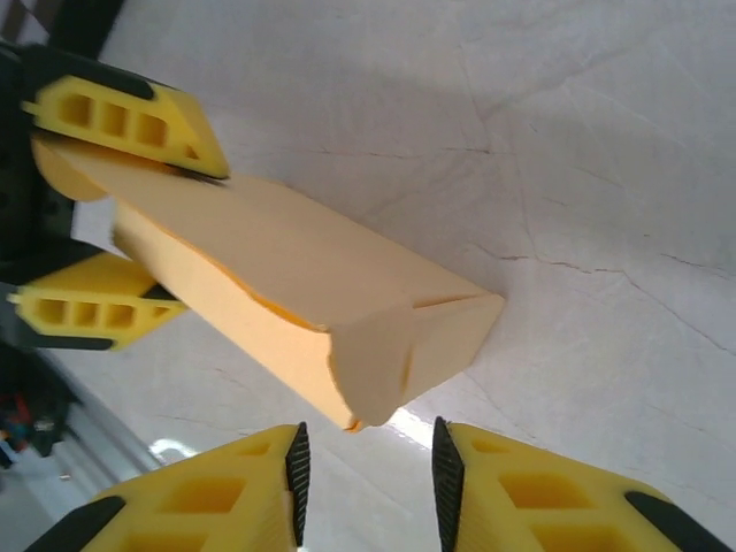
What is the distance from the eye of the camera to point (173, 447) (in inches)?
13.02

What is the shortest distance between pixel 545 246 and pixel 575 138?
1.96 inches

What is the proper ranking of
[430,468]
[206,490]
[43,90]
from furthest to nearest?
[430,468] > [43,90] > [206,490]

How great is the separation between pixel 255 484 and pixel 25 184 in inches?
7.07

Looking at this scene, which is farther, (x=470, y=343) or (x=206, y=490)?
(x=470, y=343)

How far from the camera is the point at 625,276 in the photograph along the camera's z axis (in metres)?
0.191

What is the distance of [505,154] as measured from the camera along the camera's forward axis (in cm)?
21.7

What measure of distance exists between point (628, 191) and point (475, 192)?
0.066 m

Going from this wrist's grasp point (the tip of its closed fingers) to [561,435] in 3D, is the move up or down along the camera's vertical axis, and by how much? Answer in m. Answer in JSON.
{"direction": "down", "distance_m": 0.036}

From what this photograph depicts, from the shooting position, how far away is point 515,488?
0.229 ft

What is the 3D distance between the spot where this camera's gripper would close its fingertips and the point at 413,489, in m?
0.165

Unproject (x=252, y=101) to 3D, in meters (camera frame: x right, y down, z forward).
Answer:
(-0.073, -0.117, 0.300)

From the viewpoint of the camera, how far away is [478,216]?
0.731 feet

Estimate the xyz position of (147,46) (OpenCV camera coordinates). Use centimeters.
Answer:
(-17.2, -18.5, 35.8)

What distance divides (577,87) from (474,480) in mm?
195

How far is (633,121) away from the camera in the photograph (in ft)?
0.626

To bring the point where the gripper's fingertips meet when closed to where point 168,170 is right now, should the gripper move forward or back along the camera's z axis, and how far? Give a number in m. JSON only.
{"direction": "forward", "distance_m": 0.079}

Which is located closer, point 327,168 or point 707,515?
point 707,515

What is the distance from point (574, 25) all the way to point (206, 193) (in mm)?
178

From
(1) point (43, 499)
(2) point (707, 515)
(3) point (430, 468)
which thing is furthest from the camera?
(1) point (43, 499)

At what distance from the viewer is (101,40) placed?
1.253ft

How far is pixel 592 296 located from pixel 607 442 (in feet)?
0.207

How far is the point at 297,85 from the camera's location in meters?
0.281

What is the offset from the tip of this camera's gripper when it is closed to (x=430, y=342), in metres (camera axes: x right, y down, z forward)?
(0.022, -0.013, 0.064)

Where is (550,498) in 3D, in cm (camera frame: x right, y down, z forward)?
(2.9, 3.4, 6.9)

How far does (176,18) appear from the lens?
13.42 inches

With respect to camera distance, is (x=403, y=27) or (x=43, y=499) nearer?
(x=403, y=27)
